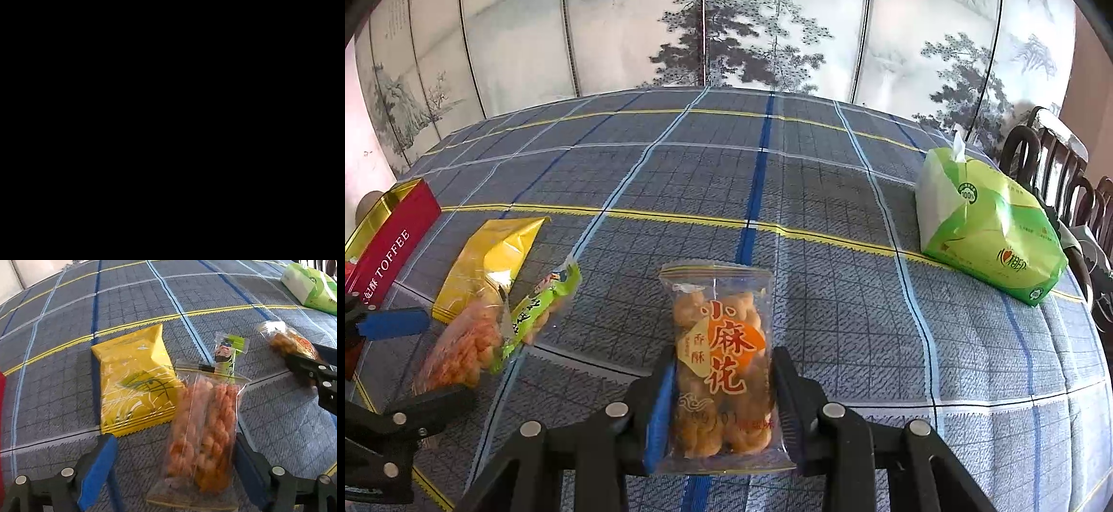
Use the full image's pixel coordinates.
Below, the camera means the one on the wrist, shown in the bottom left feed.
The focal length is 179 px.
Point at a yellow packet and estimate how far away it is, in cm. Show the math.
Position in the image: (134, 379)
Edges: (100, 392), (174, 369)
Apparent span = sqrt((174 - 100)^2 + (392 - 369)^2) = 77 px
Physical span ≈ 6.0 cm
Depth = focal length * physical span / apparent span = 179 * 6.0 / 77 = 13.9 cm
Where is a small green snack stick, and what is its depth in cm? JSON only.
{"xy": [229, 358], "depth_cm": 14.0}
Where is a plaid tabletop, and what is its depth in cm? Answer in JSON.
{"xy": [58, 336], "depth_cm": 18.6}
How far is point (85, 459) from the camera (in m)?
0.08
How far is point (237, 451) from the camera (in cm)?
9.6
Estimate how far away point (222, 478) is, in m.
0.09
